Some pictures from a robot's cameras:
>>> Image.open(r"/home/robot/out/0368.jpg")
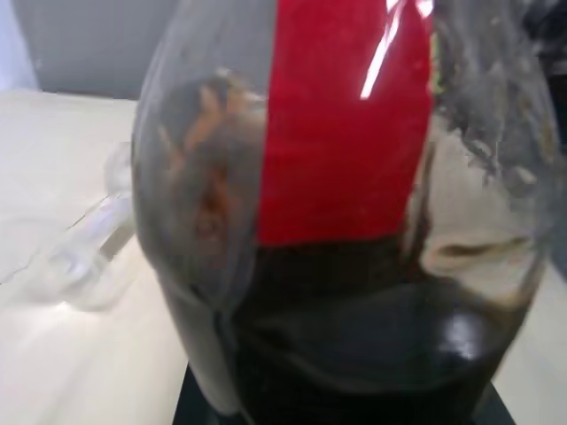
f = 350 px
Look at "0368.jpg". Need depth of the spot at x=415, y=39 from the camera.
The distance between the lens and the spot at x=415, y=39 is 10.9 centimeters.
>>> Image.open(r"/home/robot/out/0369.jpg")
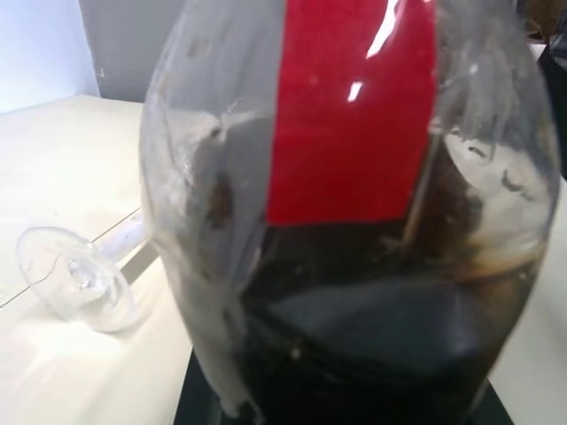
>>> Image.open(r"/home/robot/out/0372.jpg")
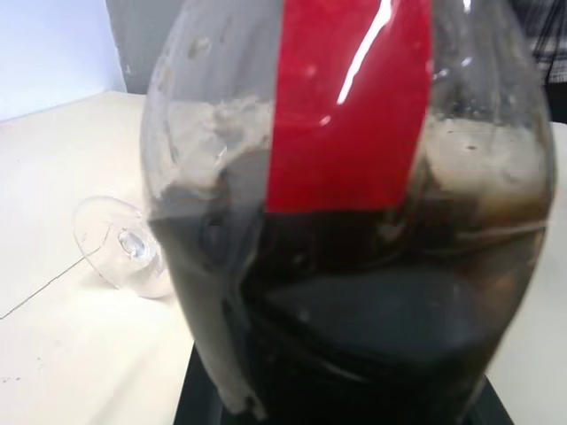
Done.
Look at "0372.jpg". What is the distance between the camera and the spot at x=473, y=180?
The spot at x=473, y=180 appears at a camera distance of 13.3 centimeters.
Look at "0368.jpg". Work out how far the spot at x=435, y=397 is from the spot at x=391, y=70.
The spot at x=435, y=397 and the spot at x=391, y=70 sit about 9.2 centimeters from each other.
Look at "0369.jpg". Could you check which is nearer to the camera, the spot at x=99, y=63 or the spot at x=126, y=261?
Looking at the spot at x=99, y=63 and the spot at x=126, y=261, the camera sits closer to the spot at x=126, y=261.
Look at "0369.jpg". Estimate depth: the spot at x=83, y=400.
The scene depth at the spot at x=83, y=400 is 16.7 centimeters.
